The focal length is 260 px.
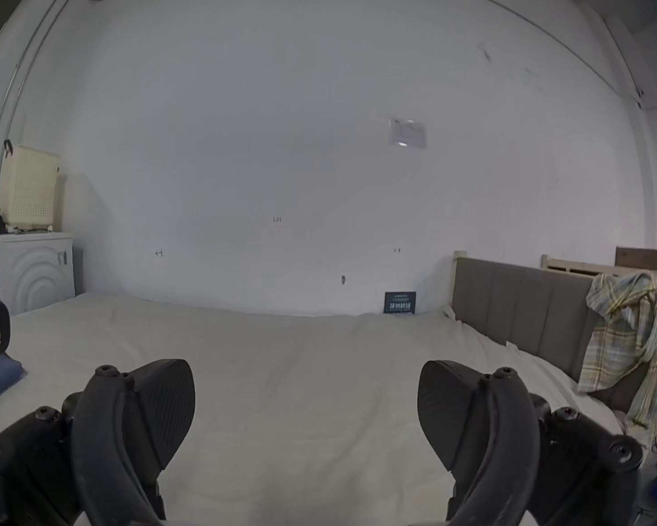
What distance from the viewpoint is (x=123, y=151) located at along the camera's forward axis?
1068mm

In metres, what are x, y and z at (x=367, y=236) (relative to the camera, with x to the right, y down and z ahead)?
(0.195, -0.130, 1.251)

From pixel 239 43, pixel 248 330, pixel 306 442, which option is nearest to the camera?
pixel 306 442

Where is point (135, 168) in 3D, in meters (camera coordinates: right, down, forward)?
(-1.080, -0.521, 1.090)

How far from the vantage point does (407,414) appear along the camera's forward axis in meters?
0.494

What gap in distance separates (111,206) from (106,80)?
97.0 cm

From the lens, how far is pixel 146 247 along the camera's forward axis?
1145 millimetres

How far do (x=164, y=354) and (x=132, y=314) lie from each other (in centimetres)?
42.2

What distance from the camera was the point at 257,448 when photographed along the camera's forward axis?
375 mm

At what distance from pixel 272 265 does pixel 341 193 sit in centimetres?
48.8

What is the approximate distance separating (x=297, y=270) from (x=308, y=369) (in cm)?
61.4

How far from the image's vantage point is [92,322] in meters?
0.678

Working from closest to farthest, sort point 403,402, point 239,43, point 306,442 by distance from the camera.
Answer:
point 306,442
point 403,402
point 239,43

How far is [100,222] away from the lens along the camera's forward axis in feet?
3.592

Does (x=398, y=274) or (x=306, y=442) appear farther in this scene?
(x=398, y=274)

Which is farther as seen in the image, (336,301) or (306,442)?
(336,301)

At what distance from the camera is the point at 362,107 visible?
3.865ft

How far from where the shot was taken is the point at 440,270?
130.6 centimetres

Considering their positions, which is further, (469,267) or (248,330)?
(469,267)

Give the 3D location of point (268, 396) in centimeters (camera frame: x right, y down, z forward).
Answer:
(-13.3, 31.5, 53.9)

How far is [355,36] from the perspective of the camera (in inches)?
44.03

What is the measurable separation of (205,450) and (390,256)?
113.0cm

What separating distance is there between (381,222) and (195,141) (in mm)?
1063
